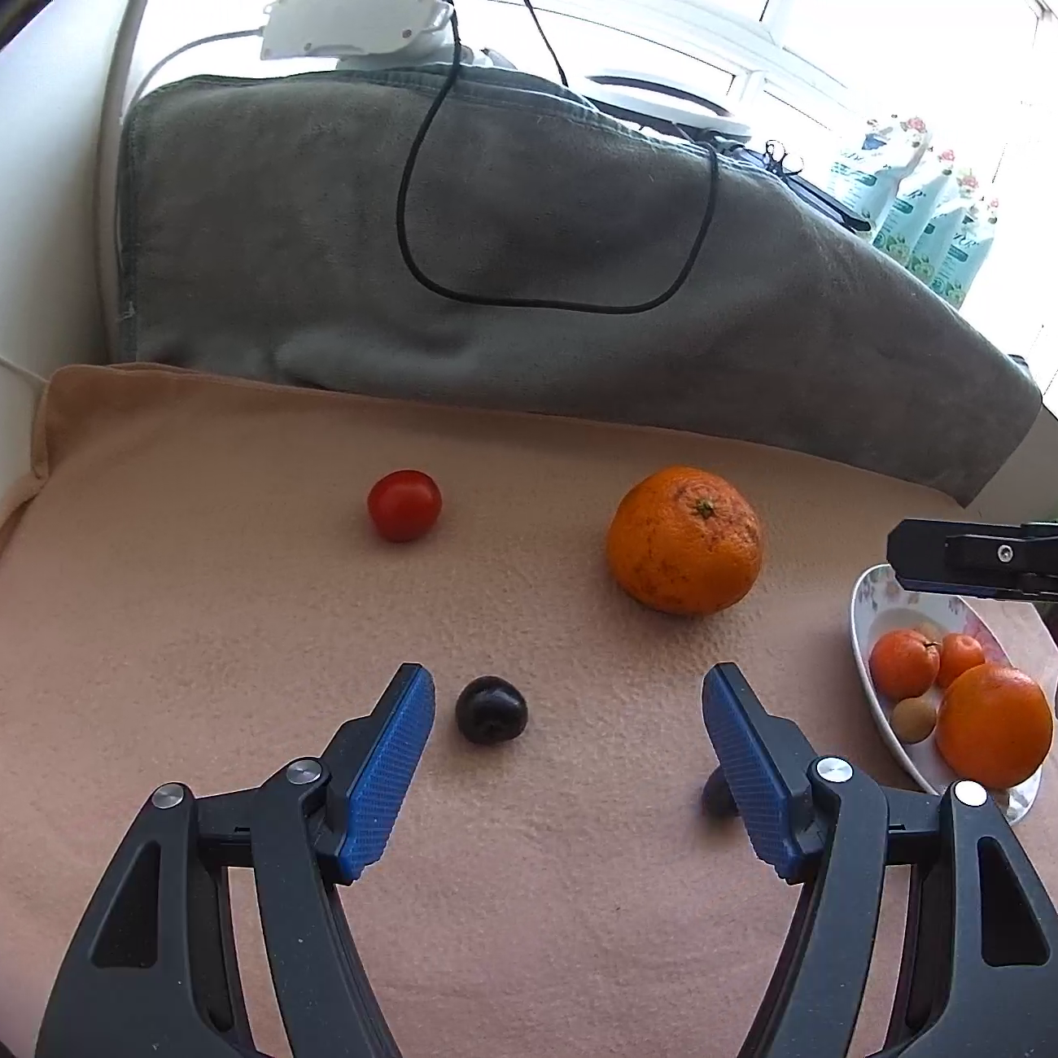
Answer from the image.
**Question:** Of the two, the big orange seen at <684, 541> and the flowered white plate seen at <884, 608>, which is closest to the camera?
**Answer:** the big orange

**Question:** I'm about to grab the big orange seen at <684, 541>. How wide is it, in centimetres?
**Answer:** about 6.9 cm

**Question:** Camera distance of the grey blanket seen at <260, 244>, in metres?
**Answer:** about 0.195 m

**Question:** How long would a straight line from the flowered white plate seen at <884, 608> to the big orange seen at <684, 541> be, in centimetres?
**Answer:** about 15.6 cm

